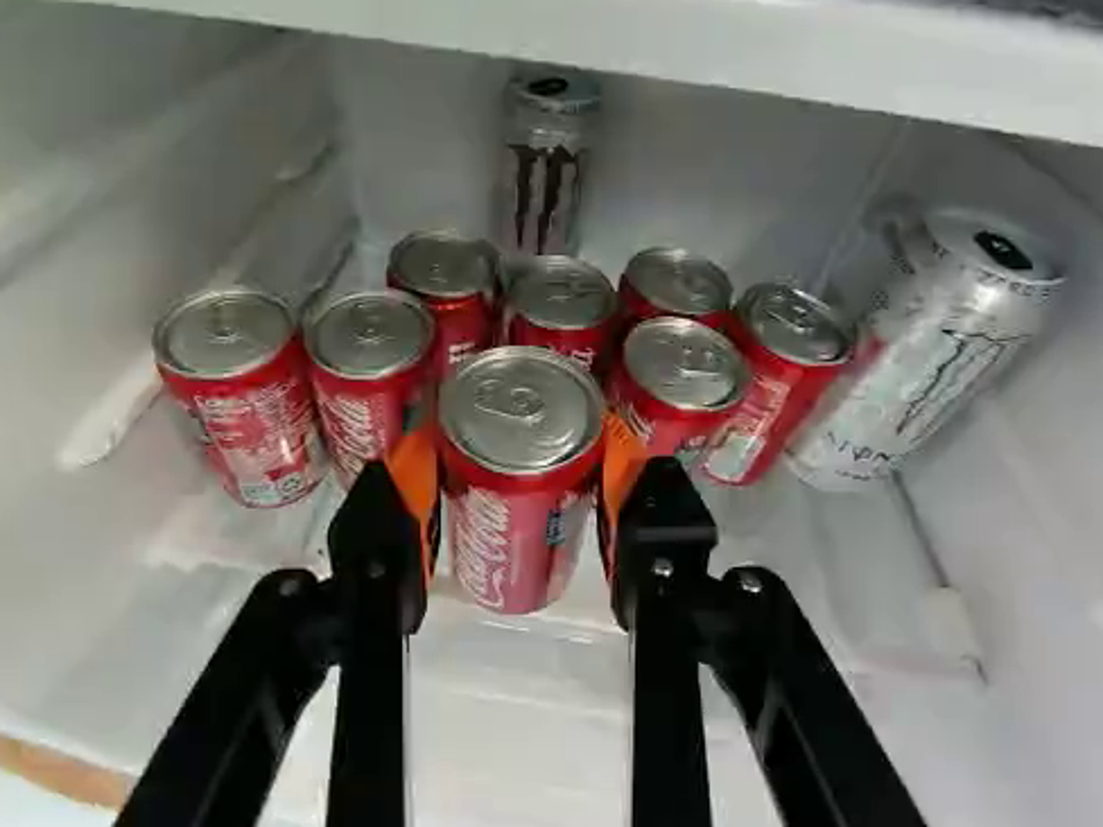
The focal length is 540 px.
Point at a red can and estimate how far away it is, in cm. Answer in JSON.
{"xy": [229, 351], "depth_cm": 21.1}
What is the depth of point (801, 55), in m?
0.092
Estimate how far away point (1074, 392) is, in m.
0.221
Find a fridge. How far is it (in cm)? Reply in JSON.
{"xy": [102, 73], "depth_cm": 18.3}
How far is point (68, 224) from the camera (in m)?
0.180
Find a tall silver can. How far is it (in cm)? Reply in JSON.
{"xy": [973, 288], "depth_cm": 21.4}
